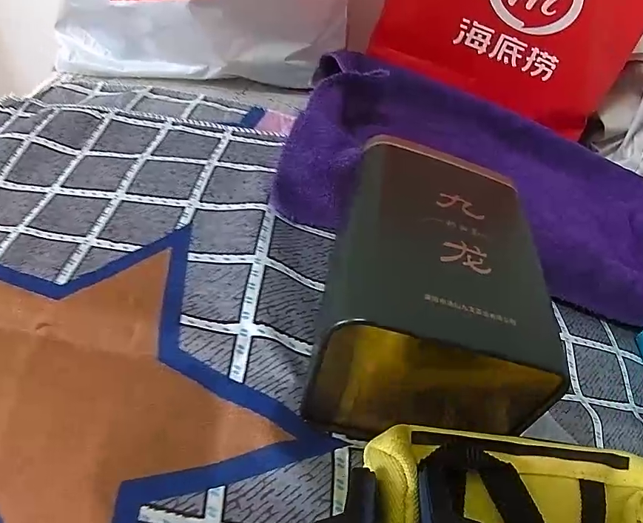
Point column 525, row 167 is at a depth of 370 millimetres.
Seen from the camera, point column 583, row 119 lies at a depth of 385 millimetres.
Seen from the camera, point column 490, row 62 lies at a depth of 368 millimetres.
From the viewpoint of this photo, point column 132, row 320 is 173 millimetres away.
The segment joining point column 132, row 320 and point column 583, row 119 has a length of 425 millimetres.
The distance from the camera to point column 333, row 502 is 137 millimetres.
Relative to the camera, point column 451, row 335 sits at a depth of 122 millimetres.
